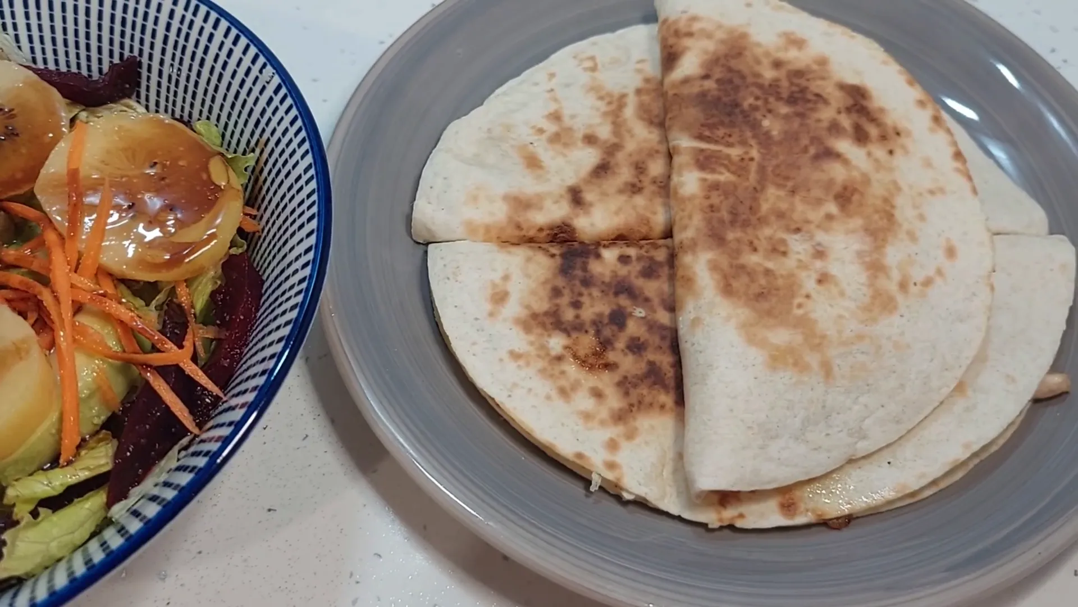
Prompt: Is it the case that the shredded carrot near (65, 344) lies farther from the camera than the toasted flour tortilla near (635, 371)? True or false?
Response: false

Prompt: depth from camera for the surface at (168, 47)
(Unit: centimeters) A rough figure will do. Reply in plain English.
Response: Around 36 cm.

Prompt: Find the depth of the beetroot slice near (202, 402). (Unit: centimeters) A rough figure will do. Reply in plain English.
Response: 32 cm, roughly.

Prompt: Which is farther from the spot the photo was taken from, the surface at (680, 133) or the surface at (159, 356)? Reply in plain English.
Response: Probably the surface at (680, 133).

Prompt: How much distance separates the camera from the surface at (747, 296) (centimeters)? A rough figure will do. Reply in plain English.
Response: Depth: 40 cm.

